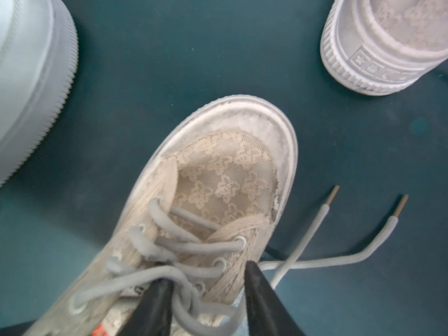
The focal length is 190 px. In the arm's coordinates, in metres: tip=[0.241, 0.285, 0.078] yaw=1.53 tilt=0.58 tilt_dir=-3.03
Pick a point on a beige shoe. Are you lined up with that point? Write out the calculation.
Beige shoe: at (216, 177)
Spot straight below the gripper: (202, 276)
Offset right in the image ≈ 0.006 m
Offset up in the image ≈ 0.049 m
Image right, in the arm's axes = (cos(yaw), sin(yaw)) = (cos(1.53), sin(1.53)) = (0.041, 0.999)
Image up, in the arm's axes = (-sin(yaw), cos(yaw)) = (-0.999, 0.041)
Move = offset right × image right + offset up × image up = 0.006 × (0.041, 0.999) + 0.049 × (-0.999, 0.041) = (-0.049, 0.008) m
New position = tip + move = (0.241, 0.285) + (-0.049, 0.008) = (0.192, 0.293) m
Distance to move = √((-0.049)² + 0.008²) = 0.050 m
Lined up (within 0.02 m)? 0.050 ≥ 0.02, so no
